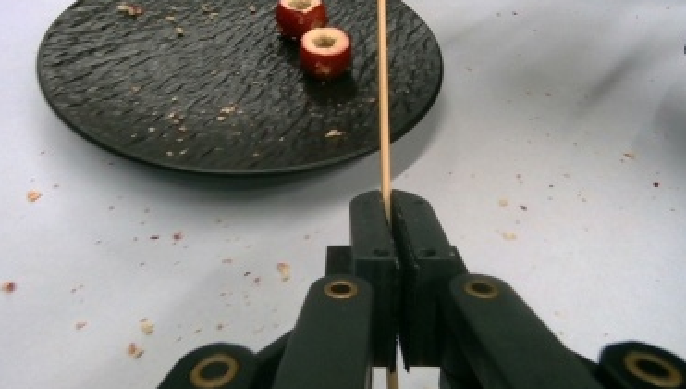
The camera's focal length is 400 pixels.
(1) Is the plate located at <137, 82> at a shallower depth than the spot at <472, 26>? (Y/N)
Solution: Y.
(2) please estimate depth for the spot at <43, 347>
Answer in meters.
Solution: 0.132 m.
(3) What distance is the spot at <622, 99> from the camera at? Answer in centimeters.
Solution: 25.7 cm.
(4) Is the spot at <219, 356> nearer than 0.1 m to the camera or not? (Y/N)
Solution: Y.
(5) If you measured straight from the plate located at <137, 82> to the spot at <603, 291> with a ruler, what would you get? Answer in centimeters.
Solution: 23.5 cm.
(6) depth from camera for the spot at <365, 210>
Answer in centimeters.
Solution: 9.8 cm.
